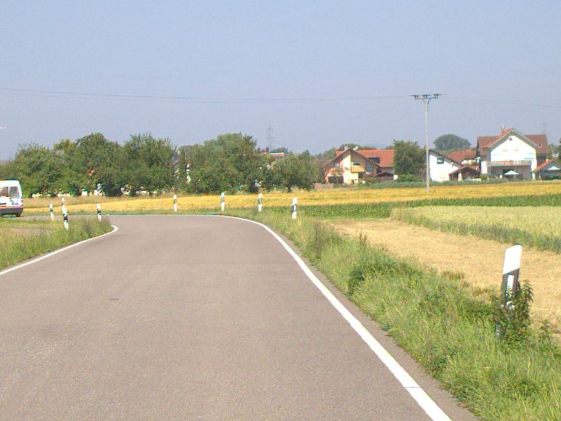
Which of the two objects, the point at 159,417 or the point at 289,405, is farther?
the point at 289,405

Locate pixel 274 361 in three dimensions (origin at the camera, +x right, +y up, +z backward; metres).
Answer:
(-0.05, -1.26, -17.90)

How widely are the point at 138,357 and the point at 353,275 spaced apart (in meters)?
14.5

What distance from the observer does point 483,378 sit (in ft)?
48.0

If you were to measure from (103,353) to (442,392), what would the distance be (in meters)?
4.32

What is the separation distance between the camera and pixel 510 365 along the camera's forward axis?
1470cm

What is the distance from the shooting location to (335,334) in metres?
20.8

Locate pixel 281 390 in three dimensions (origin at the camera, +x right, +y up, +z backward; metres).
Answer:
(0.00, -1.29, -15.46)

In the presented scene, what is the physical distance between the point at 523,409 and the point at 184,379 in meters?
3.77

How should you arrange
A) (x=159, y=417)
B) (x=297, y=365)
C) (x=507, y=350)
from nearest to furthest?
1. (x=159, y=417)
2. (x=507, y=350)
3. (x=297, y=365)

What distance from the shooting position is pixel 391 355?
18563 millimetres

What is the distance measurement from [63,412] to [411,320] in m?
7.68

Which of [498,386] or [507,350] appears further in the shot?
[507,350]

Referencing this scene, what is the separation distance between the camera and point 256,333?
21297mm

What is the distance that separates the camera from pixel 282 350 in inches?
749

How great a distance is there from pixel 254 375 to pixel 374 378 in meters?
0.97

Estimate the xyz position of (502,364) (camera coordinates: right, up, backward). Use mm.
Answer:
(1603, -1105, -15495)

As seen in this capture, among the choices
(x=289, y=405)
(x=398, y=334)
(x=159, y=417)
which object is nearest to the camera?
(x=159, y=417)

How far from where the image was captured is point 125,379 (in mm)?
16149

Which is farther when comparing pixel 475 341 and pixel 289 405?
pixel 475 341

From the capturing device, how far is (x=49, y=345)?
19970 millimetres

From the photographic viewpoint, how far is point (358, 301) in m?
26.6

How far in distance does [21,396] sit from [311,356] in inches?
149
